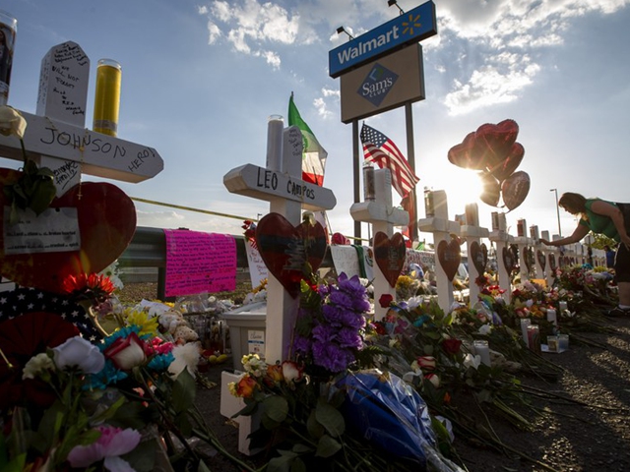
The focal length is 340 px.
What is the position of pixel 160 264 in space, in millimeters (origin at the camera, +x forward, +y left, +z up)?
(3105, 1479, -269)

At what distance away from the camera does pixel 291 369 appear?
4.53 ft

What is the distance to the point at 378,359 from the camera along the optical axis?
182cm

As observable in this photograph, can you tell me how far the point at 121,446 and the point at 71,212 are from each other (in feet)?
2.91

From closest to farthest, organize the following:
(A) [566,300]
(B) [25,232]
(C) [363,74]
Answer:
(B) [25,232], (A) [566,300], (C) [363,74]

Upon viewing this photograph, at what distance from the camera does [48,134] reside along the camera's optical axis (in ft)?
3.86

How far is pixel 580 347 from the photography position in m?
3.67

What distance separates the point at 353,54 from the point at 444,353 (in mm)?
14174

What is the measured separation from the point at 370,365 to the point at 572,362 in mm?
2534

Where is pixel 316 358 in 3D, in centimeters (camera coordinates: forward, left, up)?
(143, 0, -52)

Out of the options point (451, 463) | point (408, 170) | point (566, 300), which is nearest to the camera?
point (451, 463)

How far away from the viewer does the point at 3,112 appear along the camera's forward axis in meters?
0.91

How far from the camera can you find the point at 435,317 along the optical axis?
239cm

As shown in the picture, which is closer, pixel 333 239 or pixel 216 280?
pixel 216 280

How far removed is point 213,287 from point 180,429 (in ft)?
8.47

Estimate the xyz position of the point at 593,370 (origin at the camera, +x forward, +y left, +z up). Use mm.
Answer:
(2870, -2188, -1066)

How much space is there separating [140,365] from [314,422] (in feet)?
2.27

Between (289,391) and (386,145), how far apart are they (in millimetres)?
6538

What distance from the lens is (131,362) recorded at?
2.79 ft

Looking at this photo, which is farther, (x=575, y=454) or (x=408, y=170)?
(x=408, y=170)

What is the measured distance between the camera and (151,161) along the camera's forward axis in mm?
1445

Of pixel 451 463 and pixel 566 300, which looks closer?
pixel 451 463

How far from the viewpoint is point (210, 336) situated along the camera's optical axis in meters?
2.89
